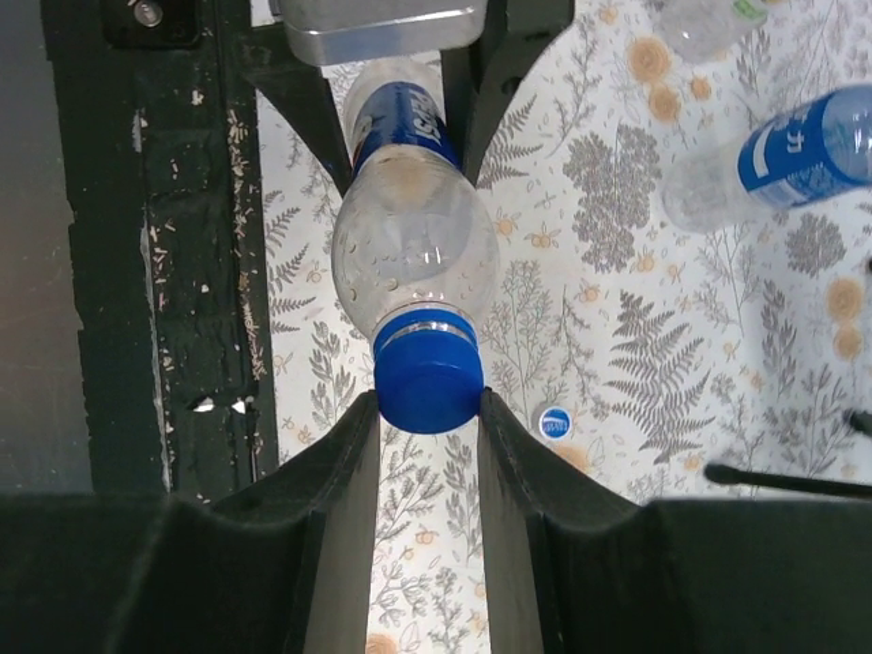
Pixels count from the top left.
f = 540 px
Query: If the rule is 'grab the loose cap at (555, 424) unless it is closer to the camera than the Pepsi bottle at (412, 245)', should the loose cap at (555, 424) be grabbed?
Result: Yes
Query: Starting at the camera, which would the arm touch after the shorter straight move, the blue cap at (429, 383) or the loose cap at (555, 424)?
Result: The blue cap
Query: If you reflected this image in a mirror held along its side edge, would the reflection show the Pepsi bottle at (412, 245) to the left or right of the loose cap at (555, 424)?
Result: Right
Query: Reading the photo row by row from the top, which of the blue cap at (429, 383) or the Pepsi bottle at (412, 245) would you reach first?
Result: The Pepsi bottle
